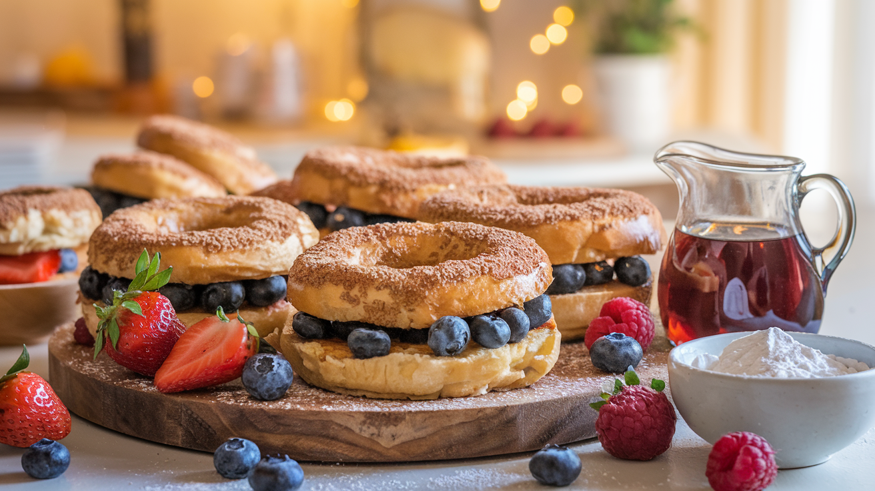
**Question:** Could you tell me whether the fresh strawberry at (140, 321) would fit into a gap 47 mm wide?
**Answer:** Yep

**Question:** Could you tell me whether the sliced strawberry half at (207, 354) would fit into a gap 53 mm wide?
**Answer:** Yep

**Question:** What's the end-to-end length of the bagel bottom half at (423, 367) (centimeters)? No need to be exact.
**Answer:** 10 cm

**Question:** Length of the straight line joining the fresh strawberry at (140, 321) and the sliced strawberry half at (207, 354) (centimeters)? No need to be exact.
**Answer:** 3 cm

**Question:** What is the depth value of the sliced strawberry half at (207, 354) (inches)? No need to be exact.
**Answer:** 21 in

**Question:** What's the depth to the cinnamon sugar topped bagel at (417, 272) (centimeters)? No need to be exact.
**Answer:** 53 cm

